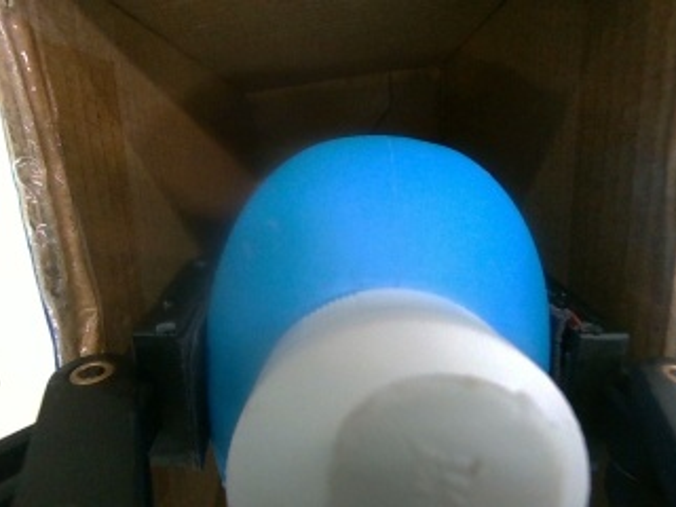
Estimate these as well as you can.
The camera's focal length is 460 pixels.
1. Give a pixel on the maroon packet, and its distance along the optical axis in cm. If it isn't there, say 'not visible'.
not visible
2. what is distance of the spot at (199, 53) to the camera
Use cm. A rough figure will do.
About 13 centimeters.
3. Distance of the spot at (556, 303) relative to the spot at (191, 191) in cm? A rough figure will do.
About 9 centimeters.
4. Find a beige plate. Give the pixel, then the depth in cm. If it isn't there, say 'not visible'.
not visible
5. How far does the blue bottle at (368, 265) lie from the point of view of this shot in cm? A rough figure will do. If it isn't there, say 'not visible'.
About 7 centimeters.
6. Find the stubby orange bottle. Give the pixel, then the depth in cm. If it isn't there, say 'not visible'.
not visible
